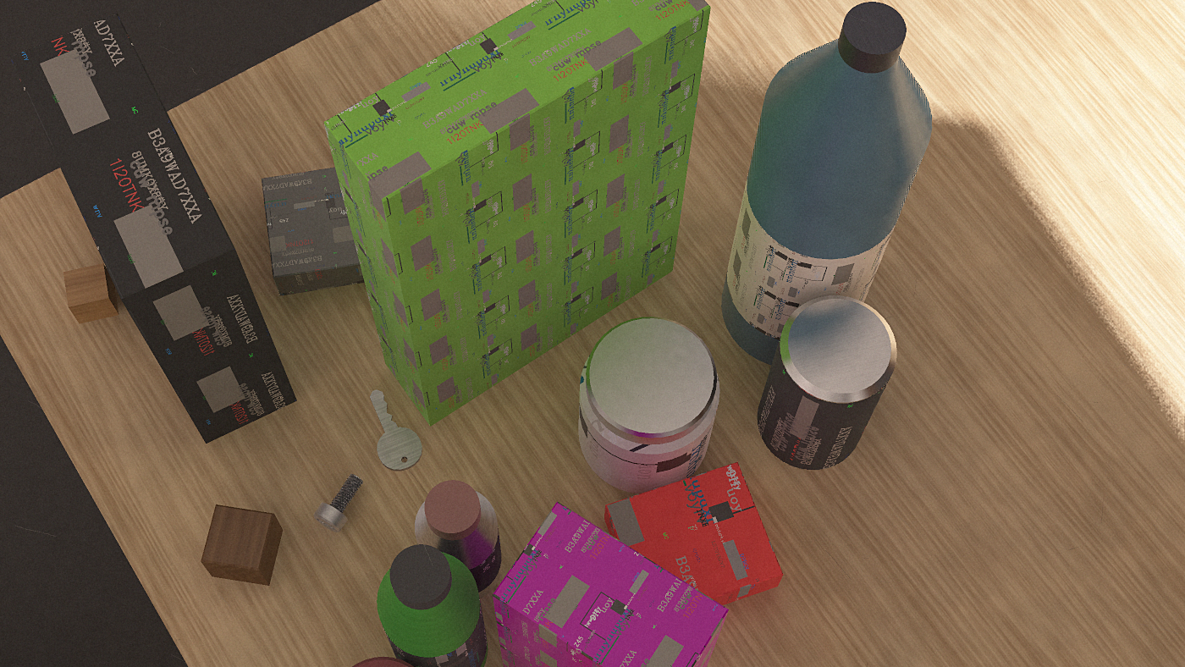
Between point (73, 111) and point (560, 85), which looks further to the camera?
point (73, 111)

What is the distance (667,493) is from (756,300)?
0.13 meters

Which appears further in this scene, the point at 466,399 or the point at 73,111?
the point at 466,399

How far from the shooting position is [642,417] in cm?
89.9

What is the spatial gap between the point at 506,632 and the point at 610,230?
240 mm

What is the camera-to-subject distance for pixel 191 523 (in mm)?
970

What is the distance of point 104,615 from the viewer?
1609mm

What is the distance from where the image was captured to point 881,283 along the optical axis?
1.04 meters

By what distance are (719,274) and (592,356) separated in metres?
0.17

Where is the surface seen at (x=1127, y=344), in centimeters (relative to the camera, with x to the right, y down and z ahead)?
(34.6, 0.7, 103.1)

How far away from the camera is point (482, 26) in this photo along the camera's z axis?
112.2cm

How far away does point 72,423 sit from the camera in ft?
3.27

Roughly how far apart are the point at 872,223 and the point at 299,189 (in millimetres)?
389

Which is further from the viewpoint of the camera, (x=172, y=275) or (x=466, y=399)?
(x=466, y=399)

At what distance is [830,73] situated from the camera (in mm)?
778

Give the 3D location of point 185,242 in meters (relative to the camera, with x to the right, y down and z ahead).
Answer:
(-0.207, -0.046, 0.811)

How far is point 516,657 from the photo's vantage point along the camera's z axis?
88.8 centimetres
